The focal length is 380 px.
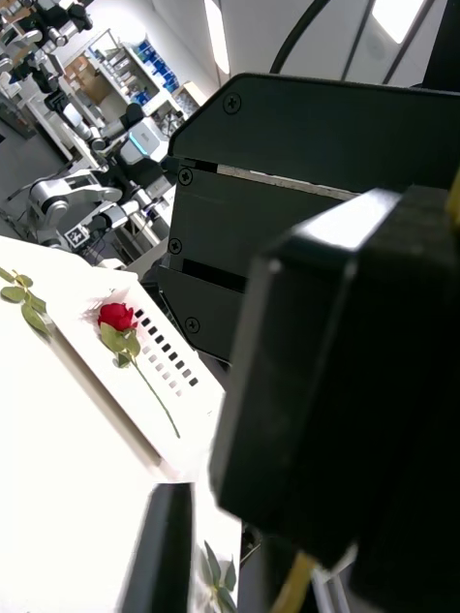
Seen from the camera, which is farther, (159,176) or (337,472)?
(159,176)

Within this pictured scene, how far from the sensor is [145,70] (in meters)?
5.47

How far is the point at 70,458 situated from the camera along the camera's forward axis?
1.505 feet

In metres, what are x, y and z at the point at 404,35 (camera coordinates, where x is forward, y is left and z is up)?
(2.345, -1.088, 1.696)

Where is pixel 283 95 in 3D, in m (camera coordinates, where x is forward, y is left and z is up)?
(0.080, -0.011, 0.045)

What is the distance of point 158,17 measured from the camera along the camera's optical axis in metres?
5.52

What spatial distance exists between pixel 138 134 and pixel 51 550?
6.819 feet

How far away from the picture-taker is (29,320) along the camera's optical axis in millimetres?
589

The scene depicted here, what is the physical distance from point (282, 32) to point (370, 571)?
446.2 centimetres

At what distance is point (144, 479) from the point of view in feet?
1.85

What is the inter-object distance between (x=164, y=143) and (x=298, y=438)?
2.21 m

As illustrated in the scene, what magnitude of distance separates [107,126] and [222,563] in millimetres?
2254

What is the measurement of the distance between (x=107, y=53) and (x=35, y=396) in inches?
255.40

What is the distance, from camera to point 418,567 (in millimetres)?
63

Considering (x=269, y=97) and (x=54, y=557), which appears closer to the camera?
(x=269, y=97)

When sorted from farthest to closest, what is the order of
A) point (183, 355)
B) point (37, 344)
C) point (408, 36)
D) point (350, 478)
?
point (408, 36) > point (183, 355) > point (37, 344) > point (350, 478)

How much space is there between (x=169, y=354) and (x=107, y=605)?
529mm

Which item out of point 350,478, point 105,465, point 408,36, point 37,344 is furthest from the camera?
point 408,36

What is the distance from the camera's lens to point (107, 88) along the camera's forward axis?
562.5 centimetres

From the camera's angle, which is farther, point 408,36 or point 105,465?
point 408,36

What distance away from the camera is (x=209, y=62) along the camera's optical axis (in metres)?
5.53

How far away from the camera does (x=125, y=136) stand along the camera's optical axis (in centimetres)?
213.1

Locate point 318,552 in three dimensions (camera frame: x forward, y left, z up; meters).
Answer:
(0.065, -0.015, -0.042)
